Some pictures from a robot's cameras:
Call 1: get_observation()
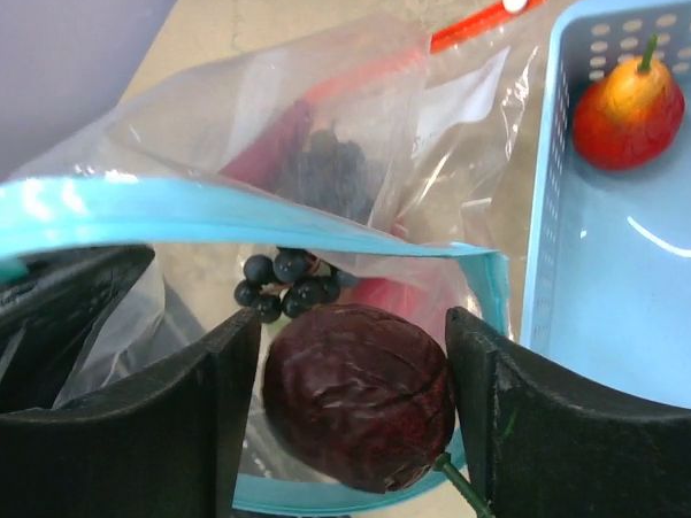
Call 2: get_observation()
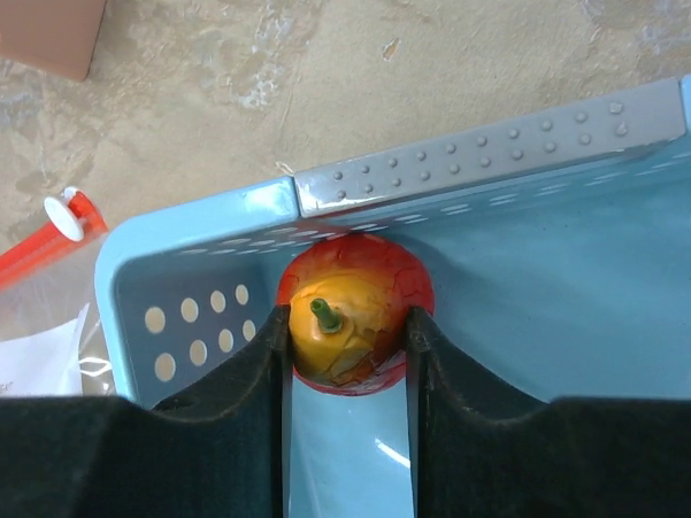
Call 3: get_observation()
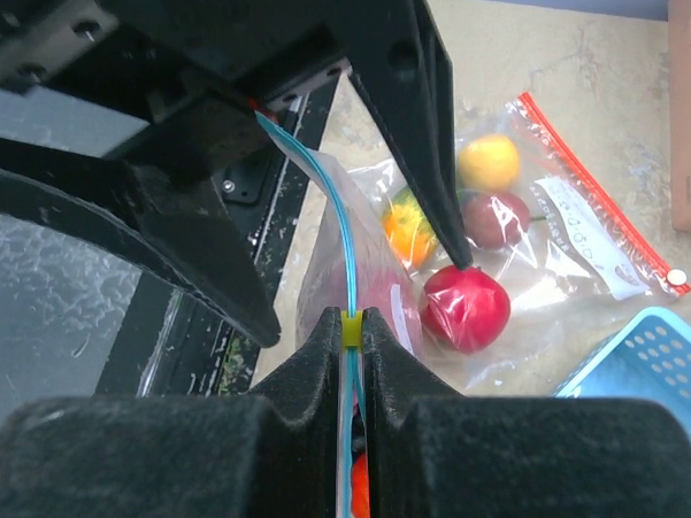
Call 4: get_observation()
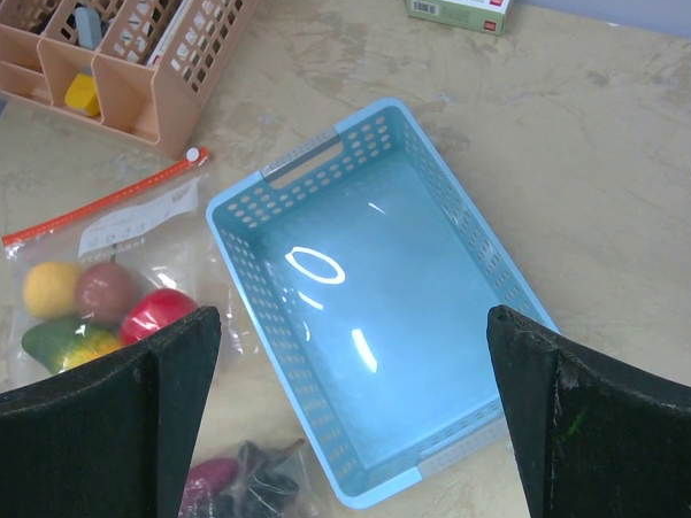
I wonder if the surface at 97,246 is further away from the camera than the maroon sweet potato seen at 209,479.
yep
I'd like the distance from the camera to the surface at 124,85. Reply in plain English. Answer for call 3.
5.6 in.
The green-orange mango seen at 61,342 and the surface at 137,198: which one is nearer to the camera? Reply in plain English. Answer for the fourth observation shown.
The green-orange mango seen at 61,342 is in front.
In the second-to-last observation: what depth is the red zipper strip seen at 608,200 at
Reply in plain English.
18.5 in from the camera.
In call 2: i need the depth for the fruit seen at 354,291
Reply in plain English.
Around 4.9 in.
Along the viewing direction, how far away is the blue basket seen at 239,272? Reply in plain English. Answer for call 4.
It's 16.3 in away.
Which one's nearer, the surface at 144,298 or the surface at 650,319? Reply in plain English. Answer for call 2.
Pretty sure it's the surface at 144,298.
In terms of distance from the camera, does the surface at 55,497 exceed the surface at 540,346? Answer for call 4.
nope
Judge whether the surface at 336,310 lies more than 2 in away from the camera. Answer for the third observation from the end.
yep
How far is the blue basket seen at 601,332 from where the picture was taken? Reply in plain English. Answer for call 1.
The camera is 11.1 in from the blue basket seen at 601,332.
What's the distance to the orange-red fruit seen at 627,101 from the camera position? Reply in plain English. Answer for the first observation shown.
It's about 8.9 in away.
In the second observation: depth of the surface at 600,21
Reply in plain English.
Roughly 6.2 in.
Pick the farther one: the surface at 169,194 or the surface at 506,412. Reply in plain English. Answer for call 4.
The surface at 169,194 lies farther out.
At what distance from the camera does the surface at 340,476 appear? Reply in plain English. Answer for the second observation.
About 7.7 in.
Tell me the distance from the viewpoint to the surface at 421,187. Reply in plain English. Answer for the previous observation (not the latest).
It's roughly 5.3 in from the lens.
